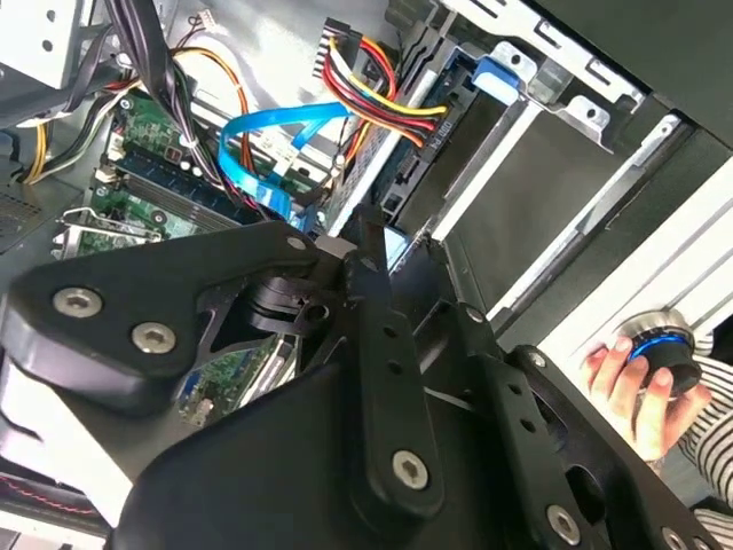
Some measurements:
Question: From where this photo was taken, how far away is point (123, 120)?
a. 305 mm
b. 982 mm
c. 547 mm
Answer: a. 305 mm

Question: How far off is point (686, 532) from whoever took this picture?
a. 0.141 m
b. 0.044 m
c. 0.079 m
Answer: c. 0.079 m

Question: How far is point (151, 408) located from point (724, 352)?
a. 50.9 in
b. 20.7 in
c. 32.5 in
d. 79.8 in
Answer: c. 32.5 in

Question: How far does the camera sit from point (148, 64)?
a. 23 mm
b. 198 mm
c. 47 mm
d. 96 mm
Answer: b. 198 mm

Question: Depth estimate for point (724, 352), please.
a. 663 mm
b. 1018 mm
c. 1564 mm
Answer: a. 663 mm

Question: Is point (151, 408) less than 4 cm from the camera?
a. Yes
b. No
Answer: b. No

